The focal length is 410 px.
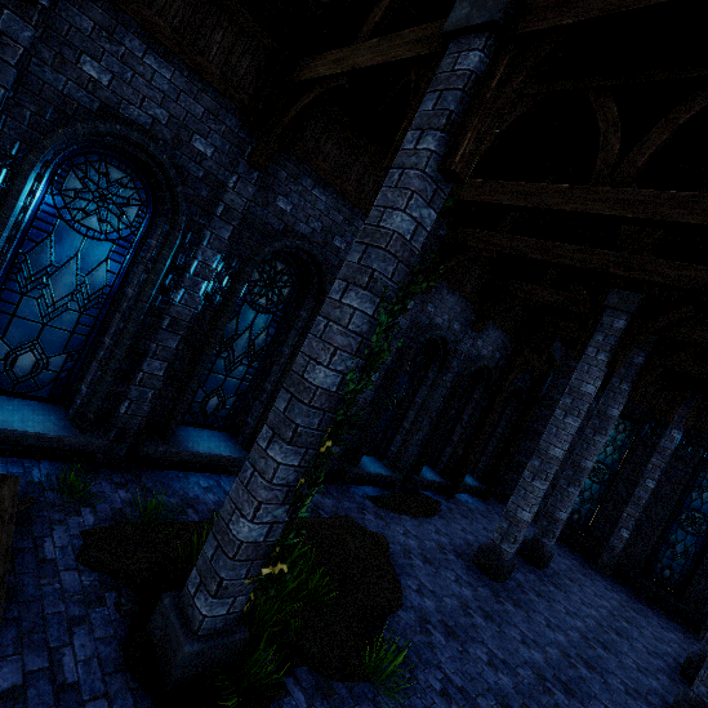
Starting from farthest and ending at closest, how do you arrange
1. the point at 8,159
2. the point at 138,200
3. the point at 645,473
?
the point at 645,473 → the point at 138,200 → the point at 8,159

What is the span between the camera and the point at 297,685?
14.9ft

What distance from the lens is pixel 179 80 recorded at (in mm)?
5463

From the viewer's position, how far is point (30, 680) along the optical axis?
340 cm

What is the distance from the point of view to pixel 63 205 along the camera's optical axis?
548 centimetres

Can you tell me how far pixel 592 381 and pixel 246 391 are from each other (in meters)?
7.69

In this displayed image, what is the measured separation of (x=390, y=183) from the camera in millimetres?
3900

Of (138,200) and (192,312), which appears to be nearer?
(138,200)

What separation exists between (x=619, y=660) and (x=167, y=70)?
524 inches

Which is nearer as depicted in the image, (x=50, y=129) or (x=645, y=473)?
(x=50, y=129)

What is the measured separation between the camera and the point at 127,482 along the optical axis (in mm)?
6520

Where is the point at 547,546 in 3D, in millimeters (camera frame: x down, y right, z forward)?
(5416, 5473, 11790)

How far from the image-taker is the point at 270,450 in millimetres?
3902

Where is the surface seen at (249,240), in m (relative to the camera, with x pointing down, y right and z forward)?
(-1.91, -1.75, 6.88)

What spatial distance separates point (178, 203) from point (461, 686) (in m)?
7.71

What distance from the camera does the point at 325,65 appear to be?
556 centimetres

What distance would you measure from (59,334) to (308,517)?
533cm

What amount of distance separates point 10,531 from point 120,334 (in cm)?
269

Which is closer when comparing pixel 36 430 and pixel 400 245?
pixel 400 245

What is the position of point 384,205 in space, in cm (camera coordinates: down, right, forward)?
(-141, 29, 386)

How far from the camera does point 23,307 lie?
560 centimetres

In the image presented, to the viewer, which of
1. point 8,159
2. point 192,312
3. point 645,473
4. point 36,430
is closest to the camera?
point 8,159

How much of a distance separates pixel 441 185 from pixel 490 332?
9.84 m
